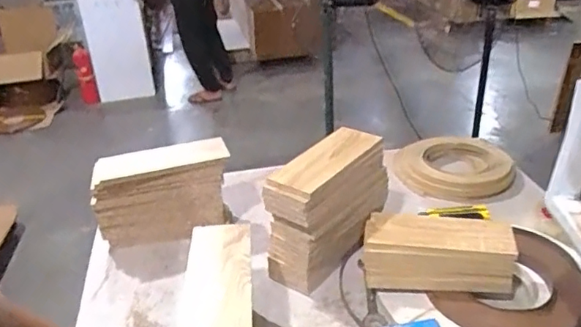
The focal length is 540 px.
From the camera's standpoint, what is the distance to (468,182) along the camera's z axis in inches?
48.80

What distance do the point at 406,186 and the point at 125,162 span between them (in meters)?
0.647

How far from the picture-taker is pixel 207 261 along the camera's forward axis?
2.747 ft

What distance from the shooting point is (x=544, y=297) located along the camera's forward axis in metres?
0.899

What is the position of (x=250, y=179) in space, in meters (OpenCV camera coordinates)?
(-0.097, 0.040, 1.306)

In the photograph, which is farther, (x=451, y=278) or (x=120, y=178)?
(x=120, y=178)

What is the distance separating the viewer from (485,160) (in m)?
1.332

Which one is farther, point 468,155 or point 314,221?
point 468,155

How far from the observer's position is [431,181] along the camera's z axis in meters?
1.256

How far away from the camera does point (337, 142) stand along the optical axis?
1.013 meters

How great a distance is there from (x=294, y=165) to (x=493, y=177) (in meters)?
0.505

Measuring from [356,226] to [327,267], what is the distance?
106 mm

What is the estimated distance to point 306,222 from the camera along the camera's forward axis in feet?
2.845

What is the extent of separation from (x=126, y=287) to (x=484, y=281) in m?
0.642

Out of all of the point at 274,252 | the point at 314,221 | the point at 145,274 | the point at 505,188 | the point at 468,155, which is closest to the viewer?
the point at 314,221

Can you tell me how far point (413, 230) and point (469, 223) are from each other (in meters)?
0.102

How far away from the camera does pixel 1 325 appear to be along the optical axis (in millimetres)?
413

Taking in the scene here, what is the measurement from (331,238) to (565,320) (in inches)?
15.90

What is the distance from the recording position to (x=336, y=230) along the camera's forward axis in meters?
0.988

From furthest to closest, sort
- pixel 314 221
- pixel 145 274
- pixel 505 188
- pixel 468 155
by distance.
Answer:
pixel 468 155, pixel 505 188, pixel 145 274, pixel 314 221

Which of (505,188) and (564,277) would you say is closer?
(564,277)

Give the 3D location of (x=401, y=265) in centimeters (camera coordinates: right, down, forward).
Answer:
(18.7, 17.1, 90.4)

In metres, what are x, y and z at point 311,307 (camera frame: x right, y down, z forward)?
(0.037, 0.254, 0.947)
